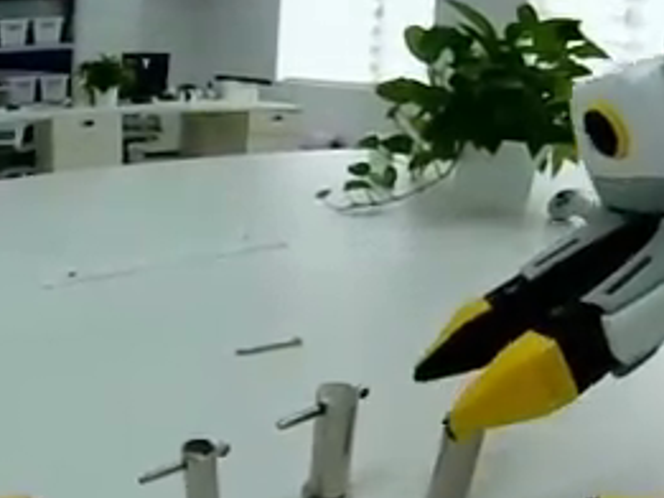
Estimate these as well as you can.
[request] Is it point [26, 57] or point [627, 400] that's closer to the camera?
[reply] point [627, 400]
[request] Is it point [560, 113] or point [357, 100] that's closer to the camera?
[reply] point [560, 113]
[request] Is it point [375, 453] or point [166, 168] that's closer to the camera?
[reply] point [375, 453]
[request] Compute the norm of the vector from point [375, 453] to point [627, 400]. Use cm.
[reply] 20.8
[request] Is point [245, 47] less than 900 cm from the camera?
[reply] yes
